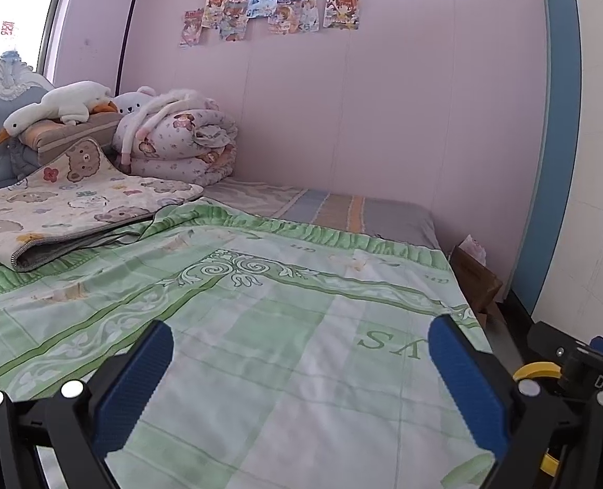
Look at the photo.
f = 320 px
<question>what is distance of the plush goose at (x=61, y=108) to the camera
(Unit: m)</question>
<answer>About 1.21 metres from the camera.</answer>
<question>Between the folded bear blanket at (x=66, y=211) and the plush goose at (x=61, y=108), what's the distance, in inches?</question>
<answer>roughly 36 inches</answer>
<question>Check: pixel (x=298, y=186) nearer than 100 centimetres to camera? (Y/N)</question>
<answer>N</answer>
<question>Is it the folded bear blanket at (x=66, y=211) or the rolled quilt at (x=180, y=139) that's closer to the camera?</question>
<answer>The folded bear blanket is closest.</answer>
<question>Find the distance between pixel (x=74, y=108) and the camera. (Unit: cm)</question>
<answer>About 127 centimetres.</answer>
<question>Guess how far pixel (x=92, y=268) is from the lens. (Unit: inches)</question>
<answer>Its depth is about 23 inches.</answer>
